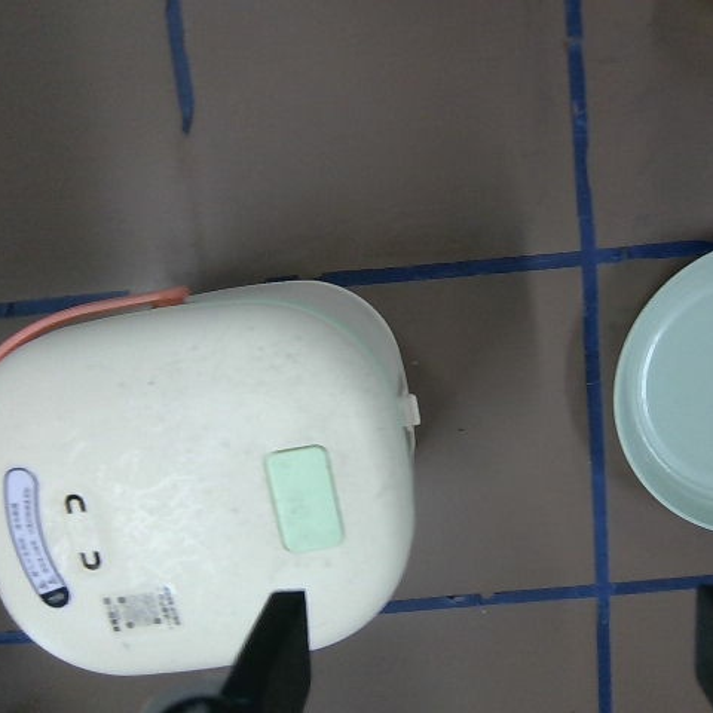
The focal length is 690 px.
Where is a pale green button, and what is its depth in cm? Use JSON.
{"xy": [300, 474], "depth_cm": 28.3}
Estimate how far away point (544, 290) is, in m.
0.46
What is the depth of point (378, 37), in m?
0.42
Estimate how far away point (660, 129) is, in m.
0.44
